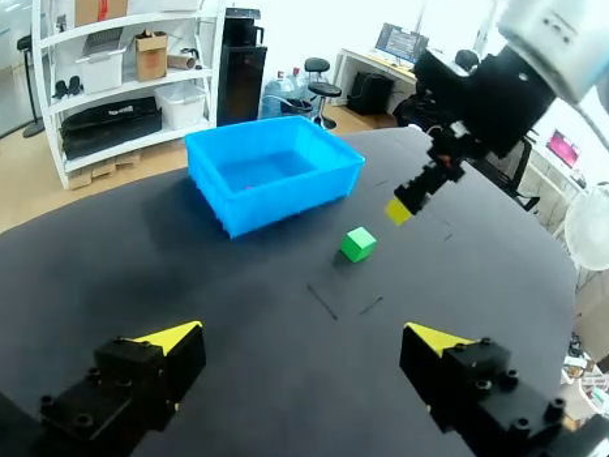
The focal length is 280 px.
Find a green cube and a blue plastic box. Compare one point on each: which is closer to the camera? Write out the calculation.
Green cube: pixel (357, 246), depth ≈ 33.3 cm
Blue plastic box: pixel (261, 171), depth ≈ 44.7 cm
Comparison: 33.3 < 44.7
Answer: green cube
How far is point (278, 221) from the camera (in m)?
0.376
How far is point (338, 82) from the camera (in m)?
2.619
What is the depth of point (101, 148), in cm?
135.0
